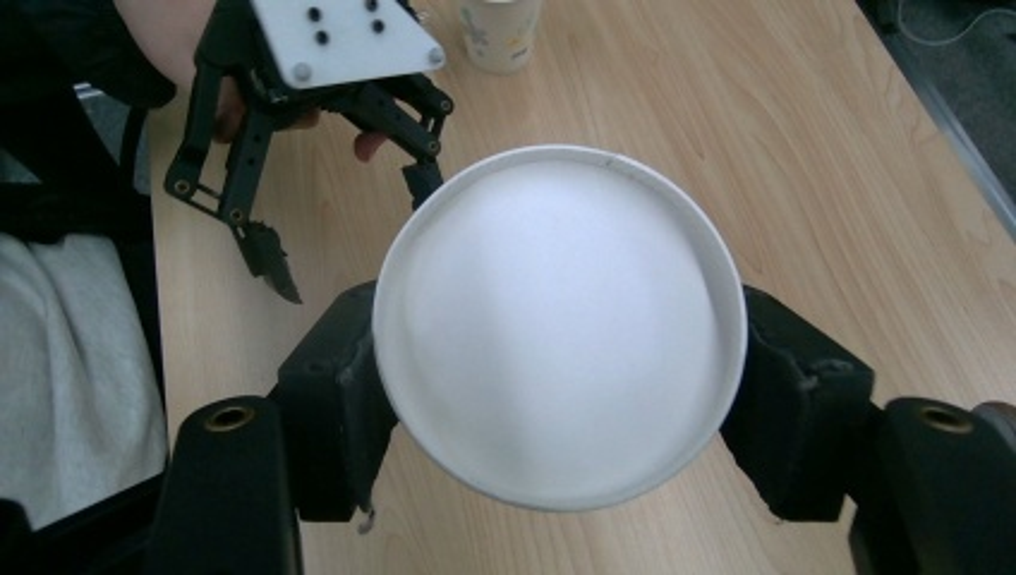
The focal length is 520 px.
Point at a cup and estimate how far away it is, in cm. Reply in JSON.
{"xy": [492, 46], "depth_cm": 38.9}
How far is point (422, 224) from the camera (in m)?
0.08
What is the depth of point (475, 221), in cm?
8.1
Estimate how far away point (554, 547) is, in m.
0.31
